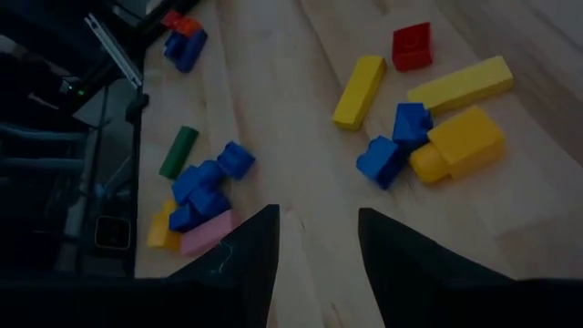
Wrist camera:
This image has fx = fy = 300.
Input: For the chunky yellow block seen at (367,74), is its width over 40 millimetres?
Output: no
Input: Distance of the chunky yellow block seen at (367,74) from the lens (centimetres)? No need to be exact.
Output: 28 centimetres
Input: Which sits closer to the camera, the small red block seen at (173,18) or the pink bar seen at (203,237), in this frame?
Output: the pink bar
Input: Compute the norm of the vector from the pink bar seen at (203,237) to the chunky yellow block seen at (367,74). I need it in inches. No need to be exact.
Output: 9 inches
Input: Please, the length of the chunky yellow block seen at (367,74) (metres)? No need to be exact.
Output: 0.08 metres
